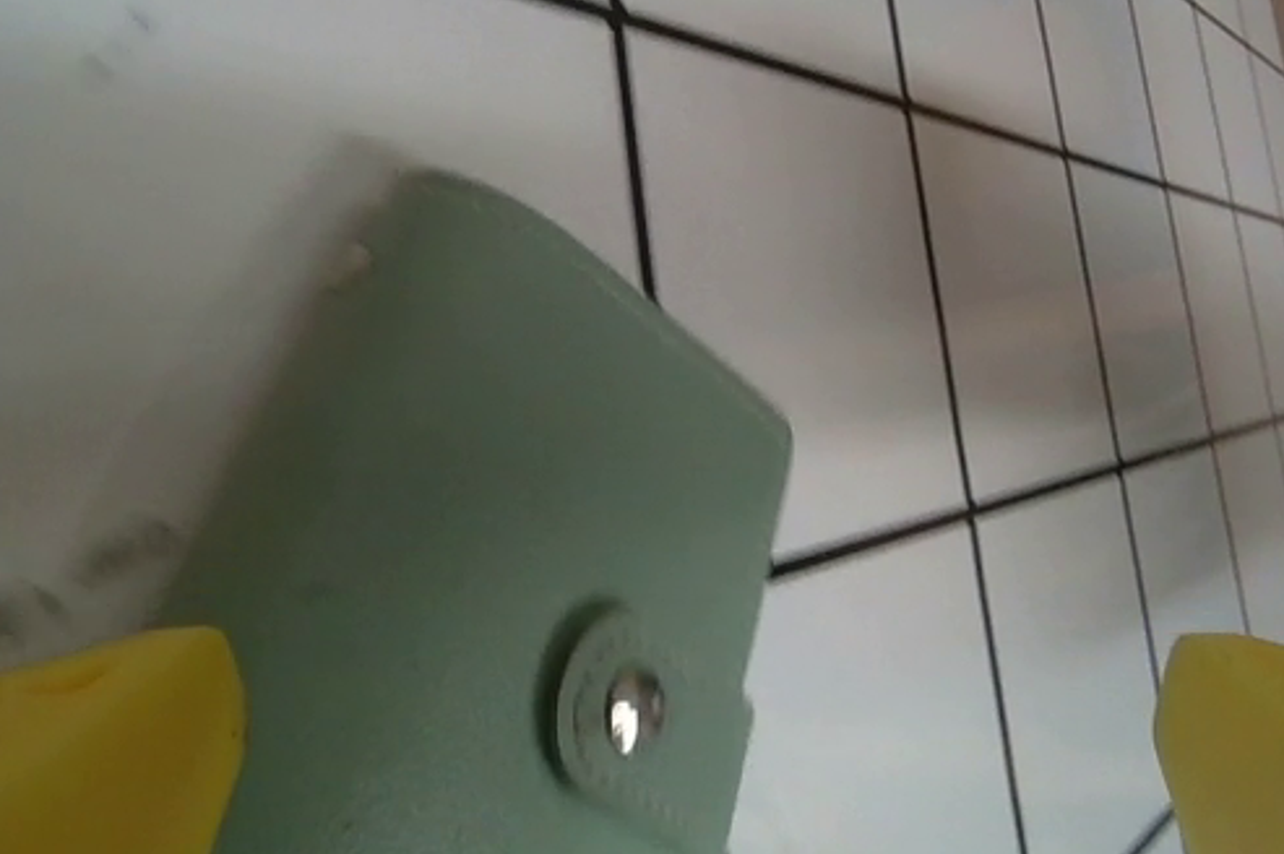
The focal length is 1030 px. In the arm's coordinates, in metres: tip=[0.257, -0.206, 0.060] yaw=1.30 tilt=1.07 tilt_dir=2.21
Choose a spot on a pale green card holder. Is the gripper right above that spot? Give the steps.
Pale green card holder: pixel (501, 495)
Spot straight below the gripper: (468, 672)
Offset right in the image ≈ 0.002 m
Offset up in the image ≈ 0.020 m
Image right, in the arm's axes = (cos(yaw), sin(yaw)) = (cos(1.30), sin(1.30)) = (0.267, 0.964)
Image up, in the arm's axes = (-sin(yaw), cos(yaw)) = (-0.964, 0.267)
Move = offset right · image right + offset up · image up = 0.002 · (0.267, 0.964) + 0.020 · (-0.964, 0.267) = (-0.019, 0.007) m
Goal = tip + move = (0.257, -0.206) + (-0.019, 0.007) = (0.238, -0.199) m
Distance to move = √((-0.019)² + 0.007²) = 0.02025 m
Lined up (within 0.02 m)? 0.02025 ≥ 0.02, so no
